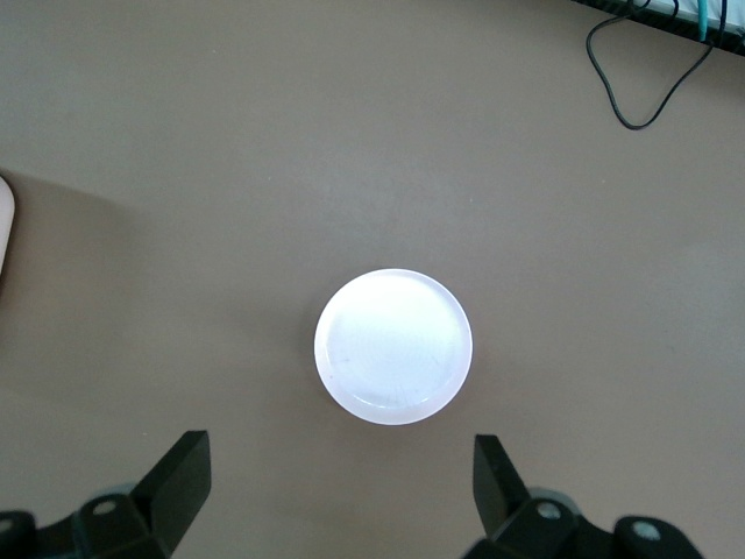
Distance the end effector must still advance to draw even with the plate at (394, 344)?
Roughly 37.1 cm.
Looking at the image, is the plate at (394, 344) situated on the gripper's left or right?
Right, as far as I can tell.
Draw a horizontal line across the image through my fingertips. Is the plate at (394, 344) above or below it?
The plate at (394, 344) appears above the fingertips in the image.
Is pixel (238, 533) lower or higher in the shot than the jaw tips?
Pixel (238, 533) is lower in the shot.
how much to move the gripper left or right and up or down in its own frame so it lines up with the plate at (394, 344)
It's 3.6 cm right and 5.9 cm down in the gripper's frame.
